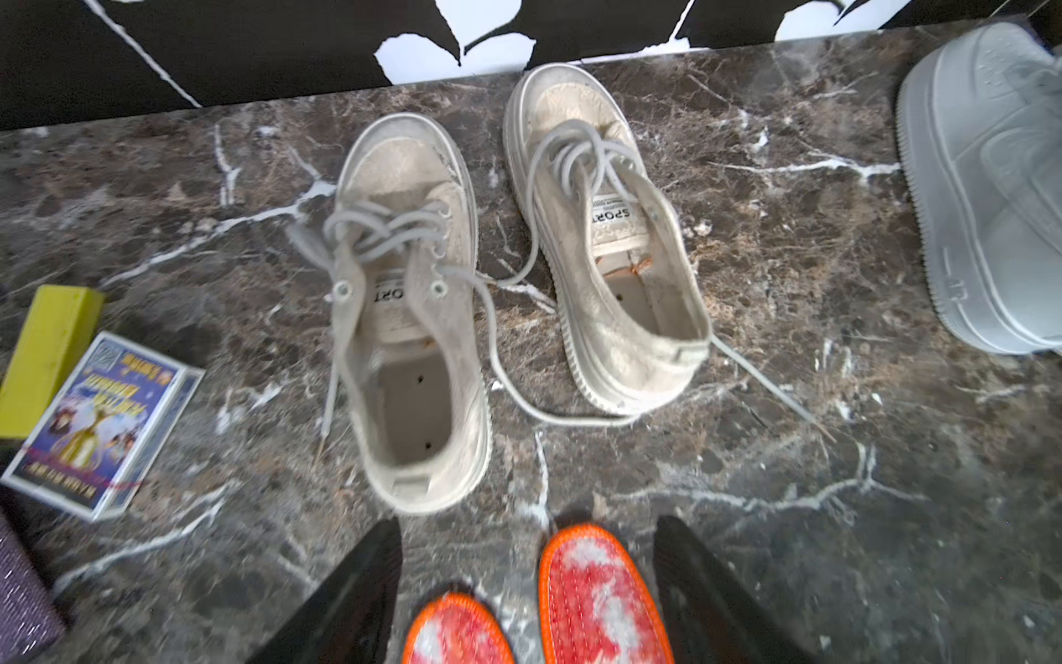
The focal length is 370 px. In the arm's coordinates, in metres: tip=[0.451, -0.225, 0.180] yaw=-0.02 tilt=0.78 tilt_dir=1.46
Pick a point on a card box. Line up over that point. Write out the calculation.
Card box: pixel (100, 425)
Going straight down, the gripper lands at: (499, 481)
Error right in the image ≈ -0.239 m
Error up in the image ≈ 0.032 m
Image right, in the arm's axes = (cos(yaw), sin(yaw)) = (cos(-0.02), sin(-0.02)) = (1.000, -0.020)
Image up, in the arm's axes = (-sin(yaw), cos(yaw)) = (0.020, 1.000)
Move = error right × image right + error up × image up = -0.239 × (1.000, -0.020) + 0.032 × (0.020, 1.000) = (-0.238, 0.037) m
New position = tip + move = (0.451, -0.225) + (-0.238, 0.037) = (0.213, -0.188) m
Length of the move = √((-0.238)² + 0.037²) = 0.241 m
Lined up before the move (within 0.02 m)? 0.241 ≥ 0.02, so no
